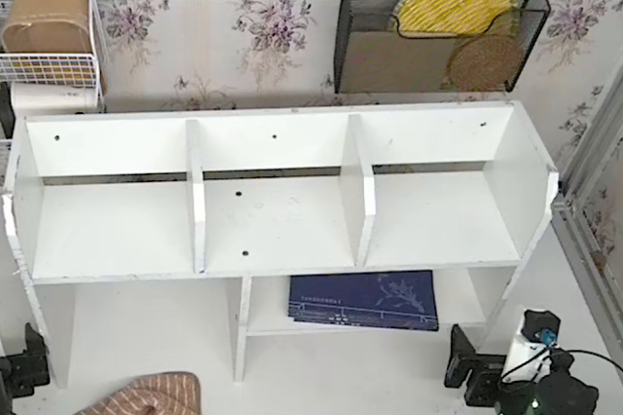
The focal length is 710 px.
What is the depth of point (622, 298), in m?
1.15
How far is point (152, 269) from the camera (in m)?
0.80
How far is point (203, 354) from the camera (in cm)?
100.3
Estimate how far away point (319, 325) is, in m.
0.90
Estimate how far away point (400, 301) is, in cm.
90.0
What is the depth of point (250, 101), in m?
1.14
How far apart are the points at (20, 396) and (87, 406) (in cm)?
11.4
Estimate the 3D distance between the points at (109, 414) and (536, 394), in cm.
49.6
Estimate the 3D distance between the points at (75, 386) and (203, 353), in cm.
18.4
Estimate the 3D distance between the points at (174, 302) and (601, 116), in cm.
75.7
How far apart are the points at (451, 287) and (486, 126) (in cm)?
22.4
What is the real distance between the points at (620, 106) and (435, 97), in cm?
28.5
